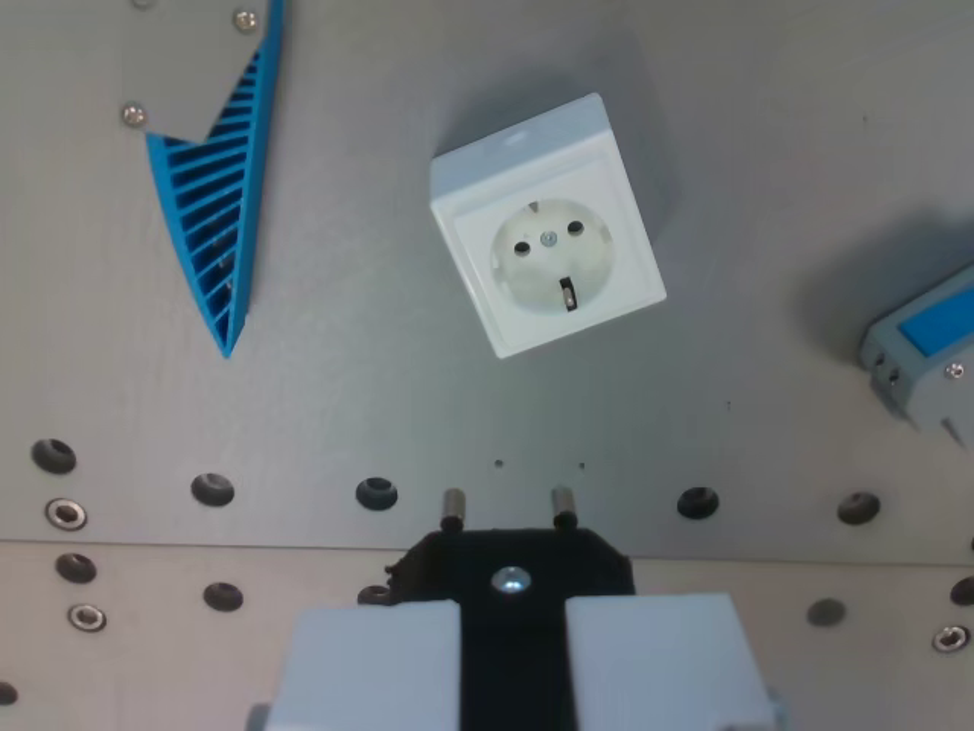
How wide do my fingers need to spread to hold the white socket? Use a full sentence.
The true width of the white socket is 6.0cm.

